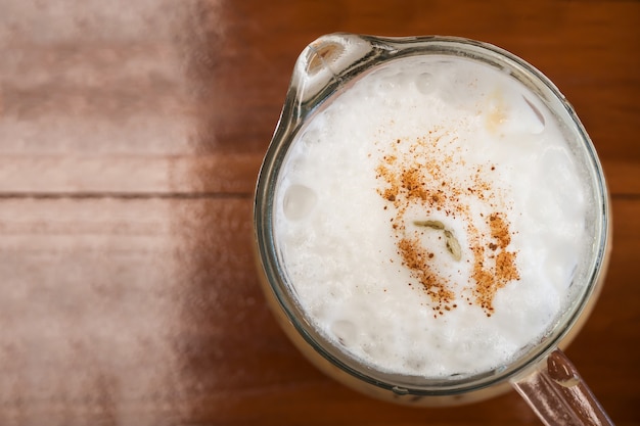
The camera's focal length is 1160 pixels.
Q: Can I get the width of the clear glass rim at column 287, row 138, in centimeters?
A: 8.4 centimeters.
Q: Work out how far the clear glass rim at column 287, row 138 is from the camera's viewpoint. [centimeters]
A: 27.6 centimeters.
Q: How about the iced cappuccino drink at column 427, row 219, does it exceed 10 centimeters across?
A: No.
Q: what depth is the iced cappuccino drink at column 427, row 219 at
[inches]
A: 10.9 inches.
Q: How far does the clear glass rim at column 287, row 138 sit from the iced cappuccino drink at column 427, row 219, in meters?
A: 0.039 meters.
